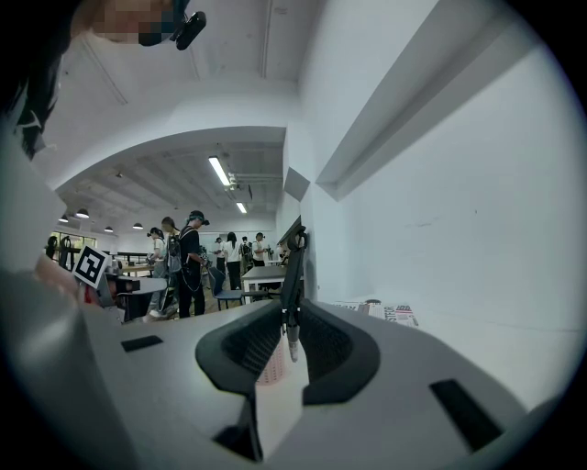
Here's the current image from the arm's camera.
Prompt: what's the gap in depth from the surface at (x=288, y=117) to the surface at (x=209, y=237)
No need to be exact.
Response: Around 300 centimeters.

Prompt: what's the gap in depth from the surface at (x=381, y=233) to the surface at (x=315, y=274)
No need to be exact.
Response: Around 33 centimeters.

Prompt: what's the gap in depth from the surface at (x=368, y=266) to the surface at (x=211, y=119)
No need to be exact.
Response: Around 38 centimeters.

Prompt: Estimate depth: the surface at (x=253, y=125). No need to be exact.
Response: Around 110 centimeters.

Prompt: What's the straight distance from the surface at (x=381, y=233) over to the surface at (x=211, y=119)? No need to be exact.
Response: Around 175 centimeters.

